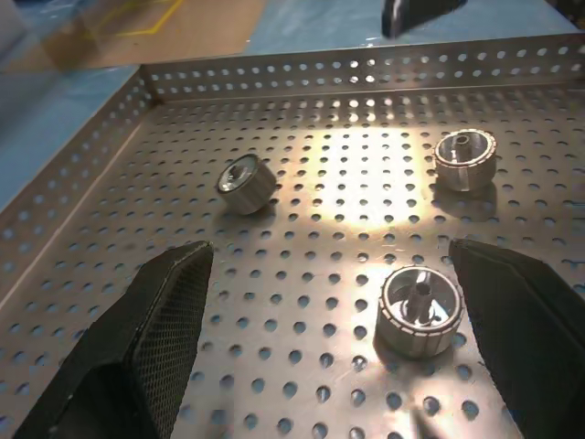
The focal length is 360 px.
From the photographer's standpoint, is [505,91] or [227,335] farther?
[505,91]

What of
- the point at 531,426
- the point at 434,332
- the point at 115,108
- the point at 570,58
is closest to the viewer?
the point at 531,426

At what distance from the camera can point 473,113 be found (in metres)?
0.277

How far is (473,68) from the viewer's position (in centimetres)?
29.7

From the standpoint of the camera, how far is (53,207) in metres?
0.257

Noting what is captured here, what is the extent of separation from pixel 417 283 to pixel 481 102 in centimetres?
20.6

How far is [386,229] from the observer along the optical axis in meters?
0.213

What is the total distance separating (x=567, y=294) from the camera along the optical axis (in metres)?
0.066

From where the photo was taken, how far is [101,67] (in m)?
0.469

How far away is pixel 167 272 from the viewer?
76 millimetres

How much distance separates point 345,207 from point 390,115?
0.109 meters

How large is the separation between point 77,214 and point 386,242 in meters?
0.227

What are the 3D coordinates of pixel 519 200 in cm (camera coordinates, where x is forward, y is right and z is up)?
(21.1, 13.4, 1.4)

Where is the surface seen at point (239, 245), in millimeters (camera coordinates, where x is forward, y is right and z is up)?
(222, -34, -13)

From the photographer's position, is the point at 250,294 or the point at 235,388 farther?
the point at 250,294

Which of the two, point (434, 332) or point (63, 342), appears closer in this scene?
point (434, 332)

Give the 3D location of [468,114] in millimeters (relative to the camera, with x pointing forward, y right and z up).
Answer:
(277, 136, 86)

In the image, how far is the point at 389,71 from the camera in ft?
1.039

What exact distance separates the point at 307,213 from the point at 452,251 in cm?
13.3

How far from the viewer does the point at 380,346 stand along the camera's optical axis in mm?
166

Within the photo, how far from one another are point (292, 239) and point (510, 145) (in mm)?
166

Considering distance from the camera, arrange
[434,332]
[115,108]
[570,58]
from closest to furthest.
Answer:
[434,332]
[570,58]
[115,108]

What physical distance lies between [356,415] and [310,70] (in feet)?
0.943
